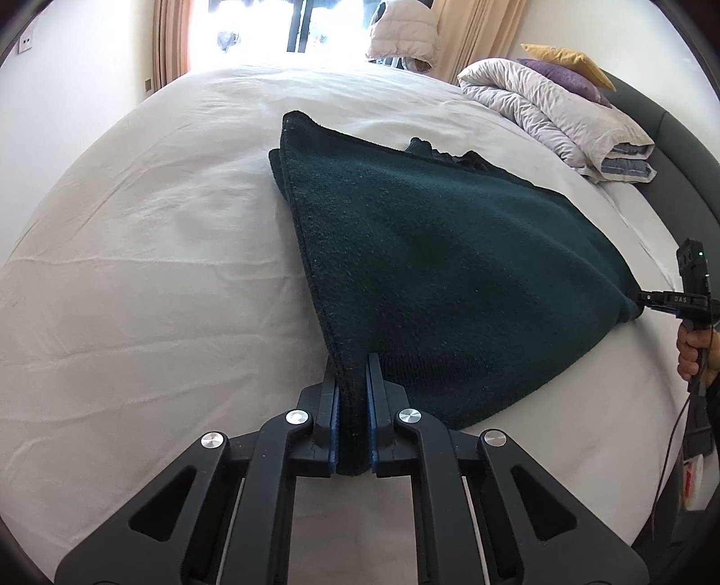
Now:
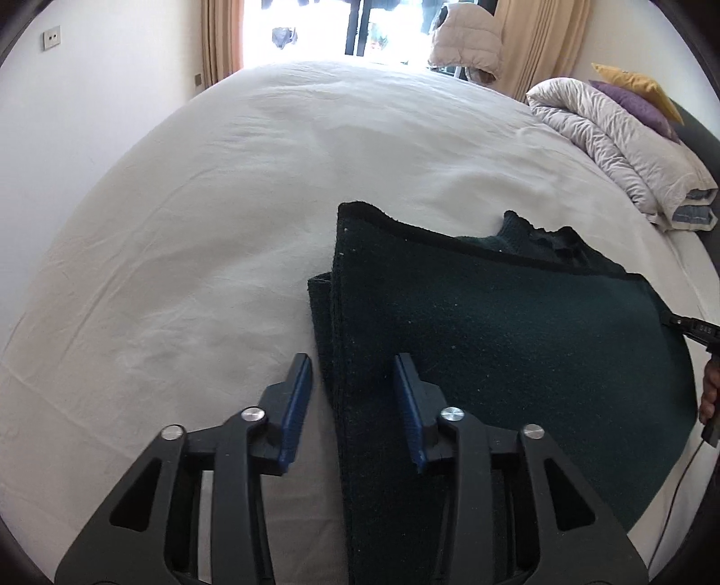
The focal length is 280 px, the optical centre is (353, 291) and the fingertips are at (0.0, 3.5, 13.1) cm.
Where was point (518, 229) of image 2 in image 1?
[421, 147]
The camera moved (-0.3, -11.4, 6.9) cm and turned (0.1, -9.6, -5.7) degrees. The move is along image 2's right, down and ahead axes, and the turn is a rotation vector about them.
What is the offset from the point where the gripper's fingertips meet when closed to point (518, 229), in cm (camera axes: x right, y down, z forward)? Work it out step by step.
Match in image 1: (421, 147)
Lens distortion: too large to triangulate
Depth ≈ 23.0 cm
Right of the camera ≈ 15.8 cm
Down from the camera ≈ -5.9 cm
Offset = (right, down, depth) - fingertips = (15.8, -5.9, 23.0) - (0.0, 3.5, 13.1) = (15.8, -9.4, 9.9) cm
Between the fingers? no
